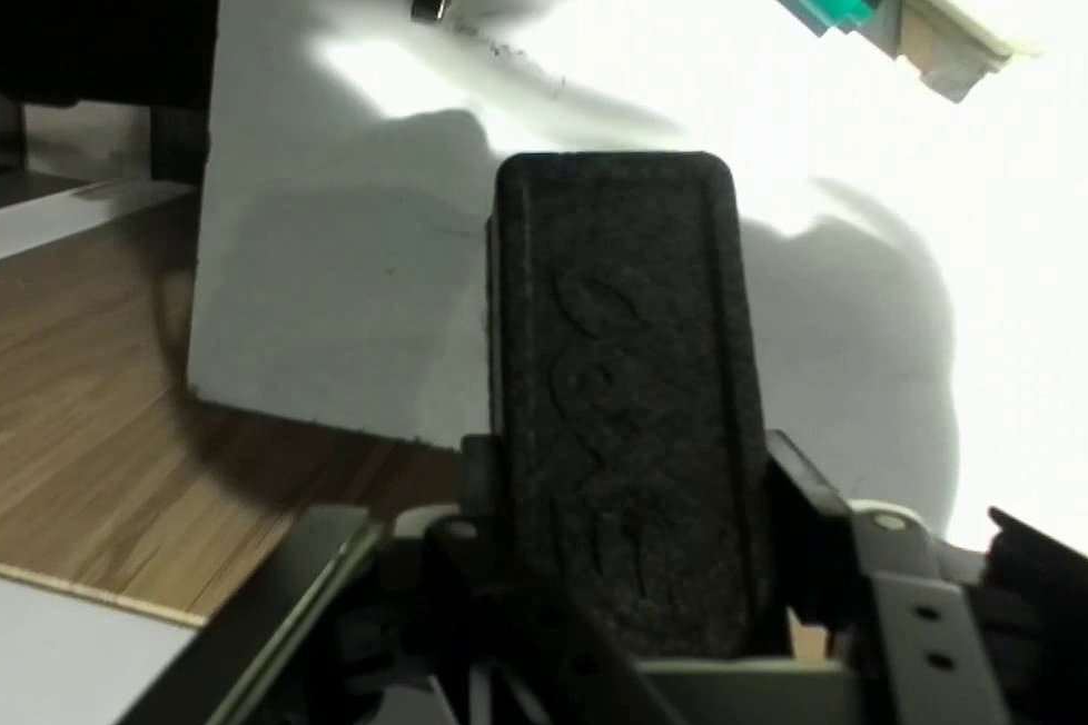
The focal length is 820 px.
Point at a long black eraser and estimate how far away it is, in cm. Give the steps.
Pixel: (625, 334)
Edge pixels: (491, 419), (758, 393)
Apparent size = sqrt((758 - 491)^2 + (419 - 393)^2) = 268 px
Actual size ≈ 5.1 cm
Depth = focal length * actual size / apparent size = 820 * 5.1 / 268 = 15.6 cm
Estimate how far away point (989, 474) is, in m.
0.244
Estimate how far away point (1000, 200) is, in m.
0.229
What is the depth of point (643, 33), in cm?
23.9
